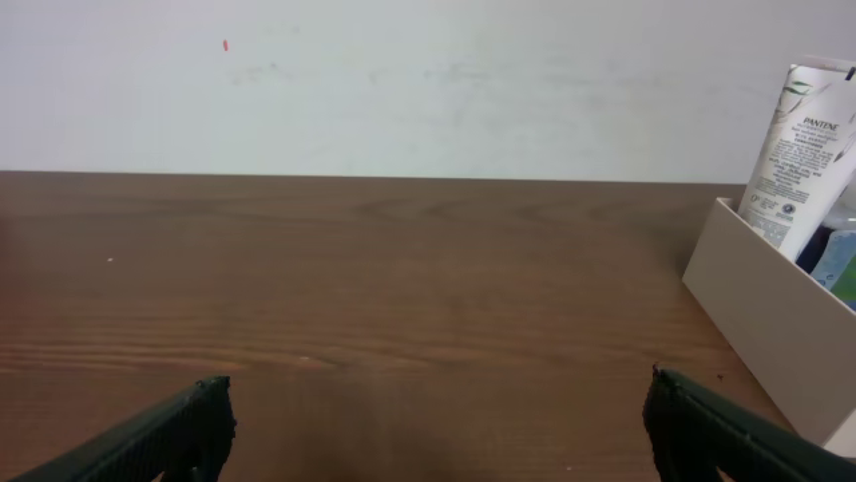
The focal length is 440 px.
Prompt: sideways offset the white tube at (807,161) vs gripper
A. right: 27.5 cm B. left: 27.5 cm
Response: A.

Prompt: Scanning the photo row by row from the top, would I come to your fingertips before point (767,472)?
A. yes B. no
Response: A.

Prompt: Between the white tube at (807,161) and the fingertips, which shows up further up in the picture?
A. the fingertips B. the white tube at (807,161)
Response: B.

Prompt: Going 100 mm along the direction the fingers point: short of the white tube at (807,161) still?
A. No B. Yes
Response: B.

